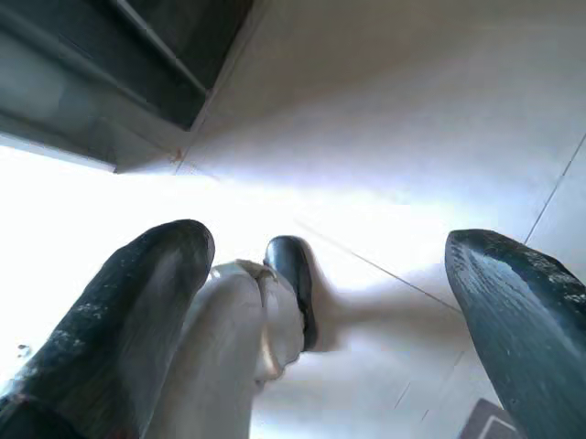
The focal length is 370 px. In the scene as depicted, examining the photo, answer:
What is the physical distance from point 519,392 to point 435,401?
635 millimetres

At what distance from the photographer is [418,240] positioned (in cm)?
60.9

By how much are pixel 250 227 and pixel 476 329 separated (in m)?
0.59

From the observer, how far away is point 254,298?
237 millimetres

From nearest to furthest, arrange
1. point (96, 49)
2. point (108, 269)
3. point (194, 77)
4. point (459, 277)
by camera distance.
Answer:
point (108, 269), point (459, 277), point (96, 49), point (194, 77)

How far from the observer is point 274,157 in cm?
65.3

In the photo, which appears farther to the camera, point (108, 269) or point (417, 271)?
point (417, 271)

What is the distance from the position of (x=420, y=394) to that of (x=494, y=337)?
0.62m

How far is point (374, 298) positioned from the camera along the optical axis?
24.39 inches

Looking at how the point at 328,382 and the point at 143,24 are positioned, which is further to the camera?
the point at 328,382

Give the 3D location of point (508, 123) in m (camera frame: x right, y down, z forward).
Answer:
(0.345, -0.149, 0.595)

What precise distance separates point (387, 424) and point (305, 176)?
442 mm

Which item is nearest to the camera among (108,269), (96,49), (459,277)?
(108,269)

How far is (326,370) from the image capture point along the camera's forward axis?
62.7 cm

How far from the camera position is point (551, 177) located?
1.920 ft

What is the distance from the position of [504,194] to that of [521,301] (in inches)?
23.77

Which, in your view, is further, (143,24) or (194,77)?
(194,77)

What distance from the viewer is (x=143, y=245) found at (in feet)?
0.24

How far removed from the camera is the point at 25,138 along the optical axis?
505 mm

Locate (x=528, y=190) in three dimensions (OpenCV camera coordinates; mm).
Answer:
(373, -39, 589)

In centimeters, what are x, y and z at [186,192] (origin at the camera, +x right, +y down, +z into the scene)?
(-19.3, -4.1, 66.9)

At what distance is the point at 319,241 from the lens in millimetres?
633
